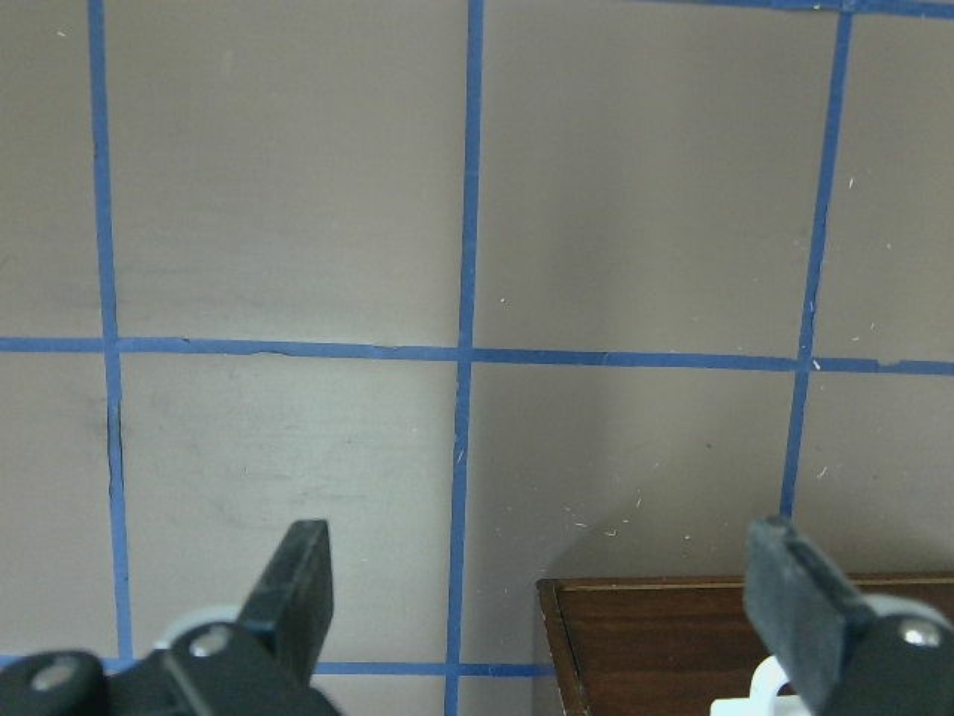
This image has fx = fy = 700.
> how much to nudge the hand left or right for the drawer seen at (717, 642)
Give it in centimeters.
12.3 centimeters to the right
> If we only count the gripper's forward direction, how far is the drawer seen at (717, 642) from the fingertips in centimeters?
around 23.5 centimeters
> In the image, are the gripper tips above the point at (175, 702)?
yes
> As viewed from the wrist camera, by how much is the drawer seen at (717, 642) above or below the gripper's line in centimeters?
18.7 centimeters down
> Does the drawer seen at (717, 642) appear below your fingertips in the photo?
yes
